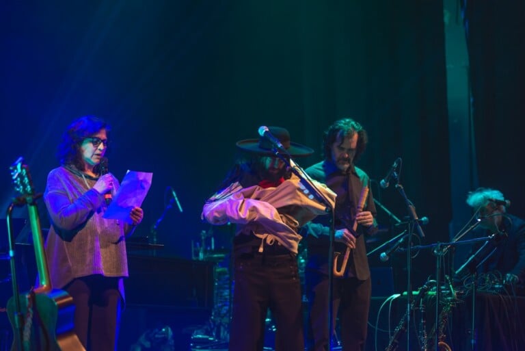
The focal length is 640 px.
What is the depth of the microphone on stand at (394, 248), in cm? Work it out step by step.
Edge pixels: (379, 257), (408, 235)
Physical size ≈ 28.2 cm
Size in pixels = √((408 − 379)² + (257 − 235)²) = 36 px
Depth = focal length × physical size ÷ size in pixels = 640 × 28.2 ÷ 36 = 501.3 cm
